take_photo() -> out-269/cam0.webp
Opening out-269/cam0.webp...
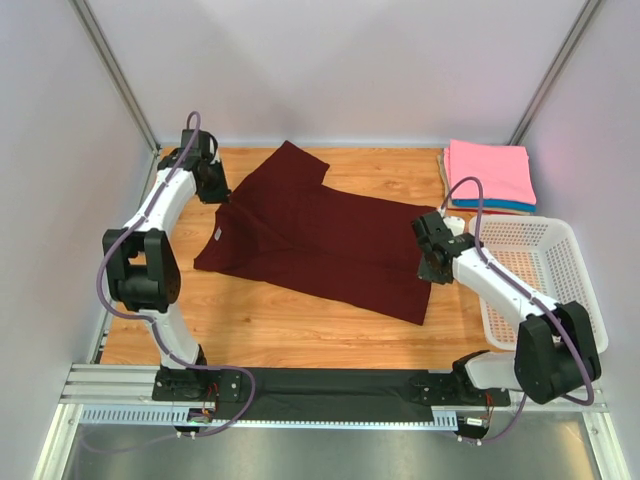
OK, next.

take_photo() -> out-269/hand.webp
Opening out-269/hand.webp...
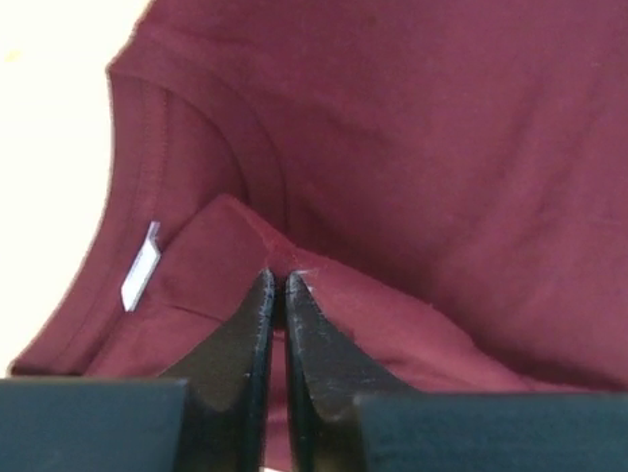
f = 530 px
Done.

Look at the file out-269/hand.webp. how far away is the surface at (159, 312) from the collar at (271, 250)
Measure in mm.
about 67 millimeters
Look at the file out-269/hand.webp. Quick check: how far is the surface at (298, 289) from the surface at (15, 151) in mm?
about 169 millimeters
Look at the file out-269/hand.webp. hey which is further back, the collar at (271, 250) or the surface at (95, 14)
the collar at (271, 250)
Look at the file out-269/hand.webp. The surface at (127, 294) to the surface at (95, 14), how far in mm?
about 131 millimeters
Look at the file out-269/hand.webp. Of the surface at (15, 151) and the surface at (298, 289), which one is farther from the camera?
the surface at (15, 151)
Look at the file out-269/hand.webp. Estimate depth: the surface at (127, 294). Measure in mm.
about 258 millimeters
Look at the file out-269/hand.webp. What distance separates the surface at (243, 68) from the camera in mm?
about 234 millimeters
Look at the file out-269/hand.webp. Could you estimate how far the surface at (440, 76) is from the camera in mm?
about 258 millimeters
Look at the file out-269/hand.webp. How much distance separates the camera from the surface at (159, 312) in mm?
about 269 millimeters
